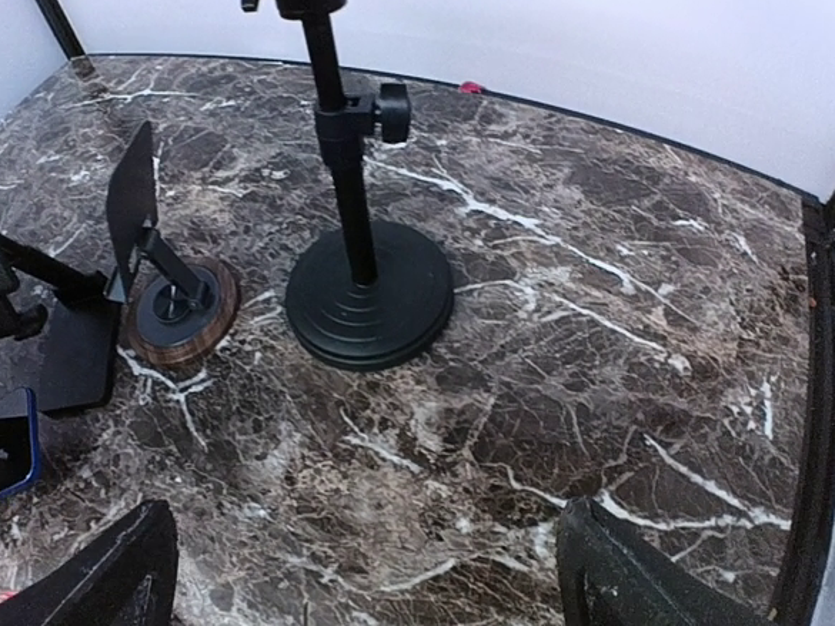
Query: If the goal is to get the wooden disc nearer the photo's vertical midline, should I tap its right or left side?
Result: left
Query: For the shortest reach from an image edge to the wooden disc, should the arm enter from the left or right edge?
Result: left
